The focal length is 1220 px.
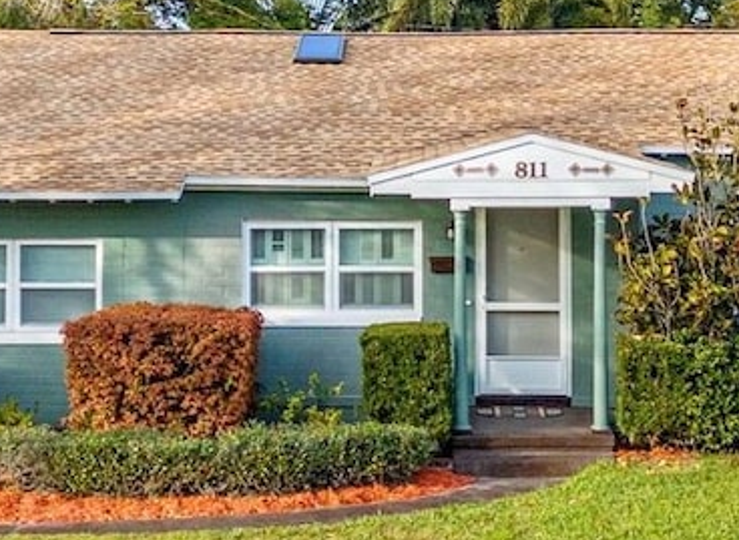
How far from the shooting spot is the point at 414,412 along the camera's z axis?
1149 centimetres

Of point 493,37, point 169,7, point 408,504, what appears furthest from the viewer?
point 169,7

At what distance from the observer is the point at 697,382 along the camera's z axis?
11331mm

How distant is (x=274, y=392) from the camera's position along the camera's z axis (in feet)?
42.9

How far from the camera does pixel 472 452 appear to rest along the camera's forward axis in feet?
38.5

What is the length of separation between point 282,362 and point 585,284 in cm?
343

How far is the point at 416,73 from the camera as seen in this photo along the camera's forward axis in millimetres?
16103

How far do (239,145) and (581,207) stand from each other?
3848 millimetres

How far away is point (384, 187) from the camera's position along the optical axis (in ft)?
40.7

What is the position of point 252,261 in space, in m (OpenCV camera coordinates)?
(-1.27, -0.09, 13.31)

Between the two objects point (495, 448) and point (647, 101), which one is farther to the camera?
point (647, 101)

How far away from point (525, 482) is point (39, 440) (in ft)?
13.8

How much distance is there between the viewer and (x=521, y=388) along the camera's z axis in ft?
44.5

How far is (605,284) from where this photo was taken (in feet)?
42.7

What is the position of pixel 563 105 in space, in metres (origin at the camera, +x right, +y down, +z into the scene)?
(2.35, -2.00, 14.68)

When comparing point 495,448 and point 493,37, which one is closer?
point 495,448

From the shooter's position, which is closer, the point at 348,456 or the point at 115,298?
the point at 348,456

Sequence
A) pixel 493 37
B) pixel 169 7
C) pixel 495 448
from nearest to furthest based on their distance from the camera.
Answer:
pixel 495 448 < pixel 493 37 < pixel 169 7

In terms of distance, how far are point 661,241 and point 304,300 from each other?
12.7ft

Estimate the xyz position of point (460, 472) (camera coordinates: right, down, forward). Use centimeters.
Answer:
(84, 185, 1112)

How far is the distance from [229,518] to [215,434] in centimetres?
167

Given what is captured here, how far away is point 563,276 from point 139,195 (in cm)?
466

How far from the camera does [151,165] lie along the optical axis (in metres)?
13.2
